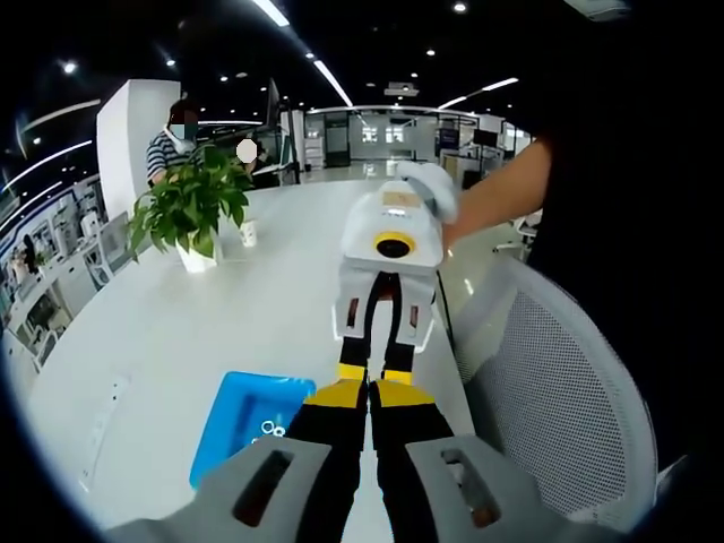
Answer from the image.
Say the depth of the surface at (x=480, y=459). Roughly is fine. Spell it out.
Four centimetres.
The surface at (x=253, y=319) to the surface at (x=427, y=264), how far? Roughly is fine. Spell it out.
Thirty-six centimetres.
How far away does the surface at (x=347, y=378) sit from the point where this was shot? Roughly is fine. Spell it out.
Seventeen centimetres.
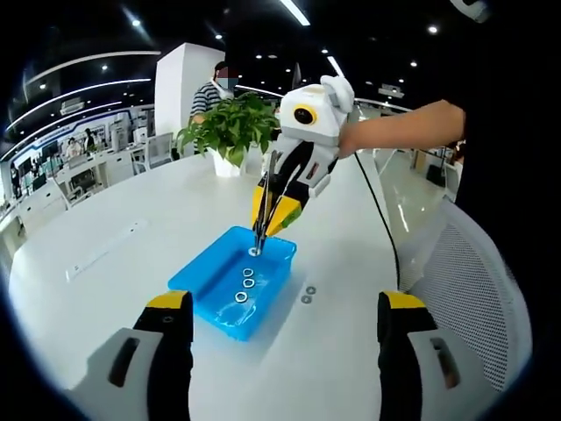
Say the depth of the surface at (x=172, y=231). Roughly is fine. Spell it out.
Thirty-eight centimetres.
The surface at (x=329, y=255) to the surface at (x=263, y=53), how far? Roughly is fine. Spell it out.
Four hundred seventy-five centimetres.
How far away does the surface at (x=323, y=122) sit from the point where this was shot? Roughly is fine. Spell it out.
Eighteen centimetres.
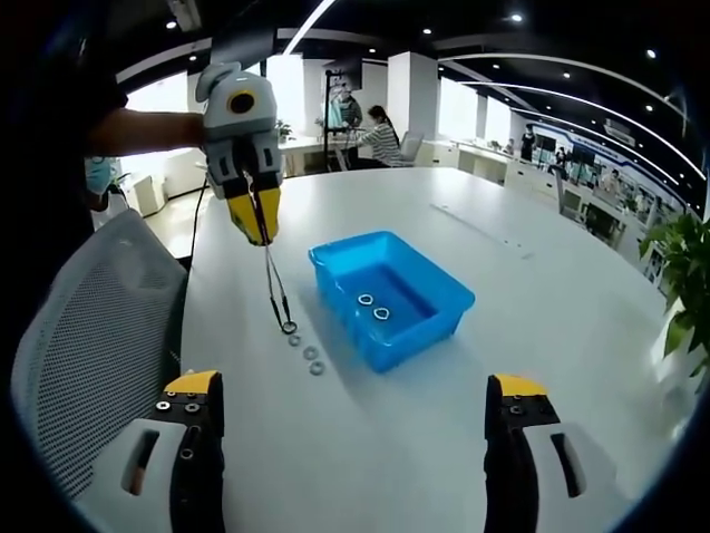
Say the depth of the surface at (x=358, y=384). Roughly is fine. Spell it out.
Nineteen centimetres.
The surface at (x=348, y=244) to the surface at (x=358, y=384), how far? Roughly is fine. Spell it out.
Eighteen centimetres.
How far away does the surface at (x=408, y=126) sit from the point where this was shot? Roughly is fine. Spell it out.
Three hundred sixty-seven centimetres.
